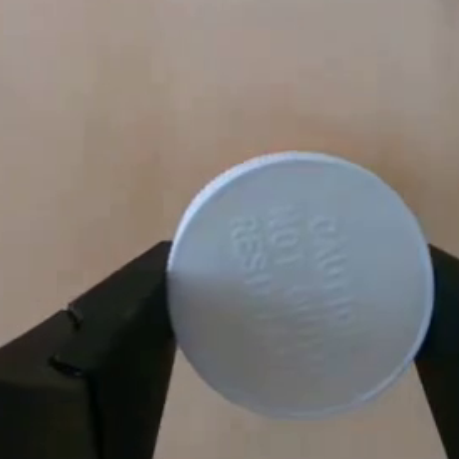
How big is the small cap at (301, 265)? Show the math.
True size ≈ 4.5 cm
Edges: (301, 152), (301, 418)
Size in the image = 418 - 152 = 266 px
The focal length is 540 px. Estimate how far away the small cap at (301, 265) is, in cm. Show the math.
Depth = focal length * true size / size in the image = 540 * 4.5 / 266 = 9.1 cm
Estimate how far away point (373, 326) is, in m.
0.089
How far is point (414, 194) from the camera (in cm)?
17.8
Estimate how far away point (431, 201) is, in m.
0.178
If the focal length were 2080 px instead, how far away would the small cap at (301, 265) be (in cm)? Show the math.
Depth = focal length * true size / size in the image = 2080 * 4.5 / 266 = 35.2 cm
